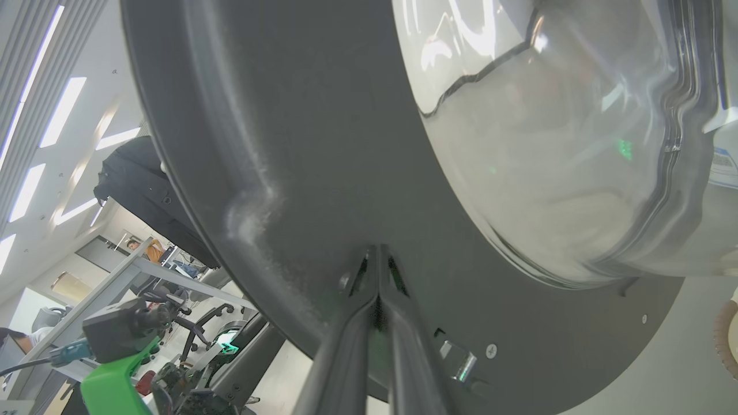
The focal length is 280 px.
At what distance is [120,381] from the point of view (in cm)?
29.7

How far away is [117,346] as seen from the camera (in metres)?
0.296
